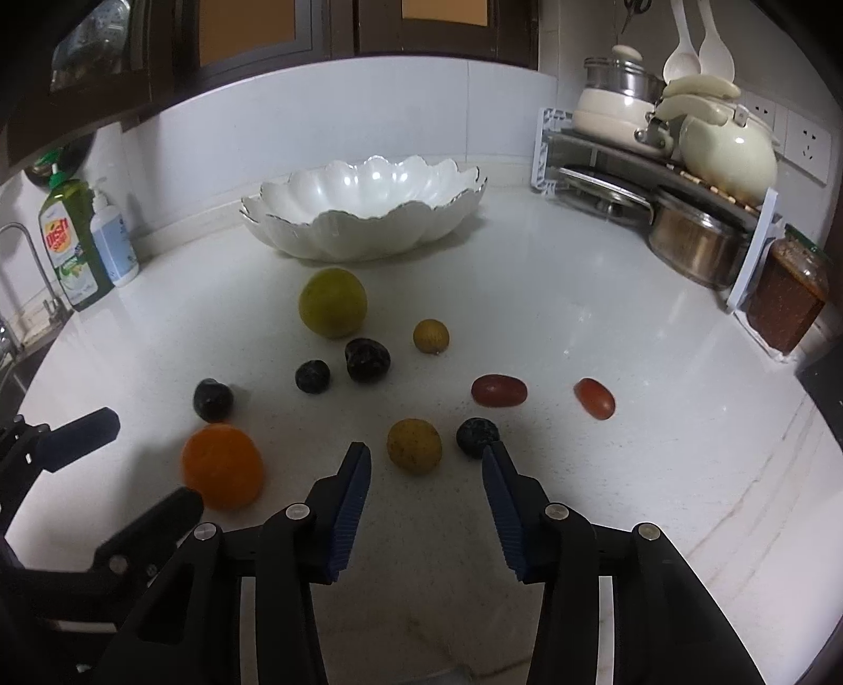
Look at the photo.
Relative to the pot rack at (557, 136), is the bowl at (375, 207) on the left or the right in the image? Left.
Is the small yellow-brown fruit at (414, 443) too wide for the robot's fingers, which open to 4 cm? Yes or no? No.
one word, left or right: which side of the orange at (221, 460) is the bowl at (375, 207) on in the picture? Right.
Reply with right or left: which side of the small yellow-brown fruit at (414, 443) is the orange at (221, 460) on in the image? Left.
